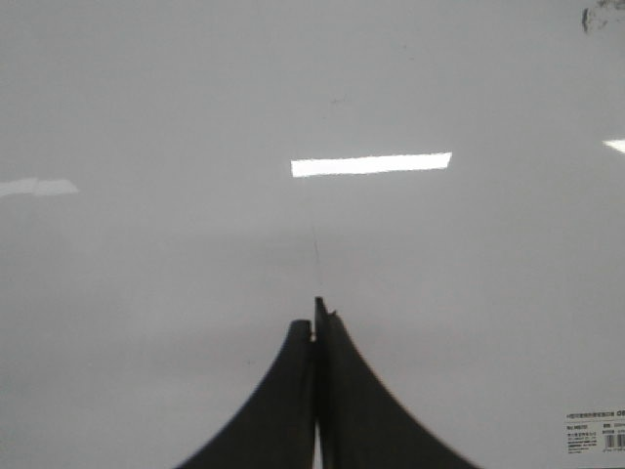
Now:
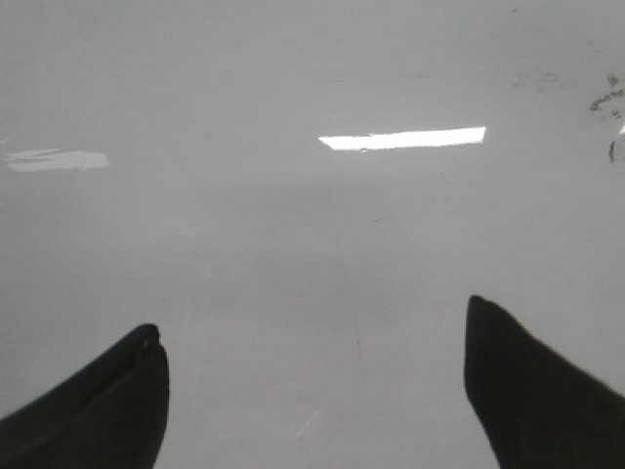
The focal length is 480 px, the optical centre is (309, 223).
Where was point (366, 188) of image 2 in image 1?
[323, 64]
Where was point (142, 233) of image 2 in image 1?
[68, 124]
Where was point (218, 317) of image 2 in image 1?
[155, 215]
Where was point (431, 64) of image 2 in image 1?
out of view
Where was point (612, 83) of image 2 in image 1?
out of view
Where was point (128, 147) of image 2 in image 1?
[55, 28]
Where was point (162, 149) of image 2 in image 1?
[94, 28]
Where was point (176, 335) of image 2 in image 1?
[106, 239]
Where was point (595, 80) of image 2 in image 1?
out of view
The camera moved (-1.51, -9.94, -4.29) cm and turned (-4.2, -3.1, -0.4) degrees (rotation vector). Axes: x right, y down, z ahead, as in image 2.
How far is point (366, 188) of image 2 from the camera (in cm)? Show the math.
Match in image 1: (323, 64)
Lens distortion: small
Corrected for the turn = (323, 64) rotated by (4.2, 3.1, 0.4) degrees = (351, 24)
Shift in y = 24 - 188 = -164 px
Pixels from centre = 24 - 223 = -199 px
Depth = (focal length · move down - pixels from centre · move ahead) / shift = (480 · (-9.94) - (-199) · (-4.29)) / (-164) = (-4771.2 - 853.71) / (-164) = -5624.91 / (-164) = 34.3 cm
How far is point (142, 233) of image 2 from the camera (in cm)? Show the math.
Match in image 1: (68, 124)
Lens distortion: small
Corrected for the turn = (68, 124) rotated by (4.2, 3.1, 0.4) degrees = (97, 88)
Shift in y = 88 - 233 = -145 px
Pixels from centre = 88 - 223 = -135 px
Depth = (focal length · move down - pixels from centre · move ahead) / shift = (480 · (-9.94) - (-135) · (-4.29)) / (-145) = (-4771.2 - 579.15) / (-145) = -5350.35 / (-145) = 36.9 cm
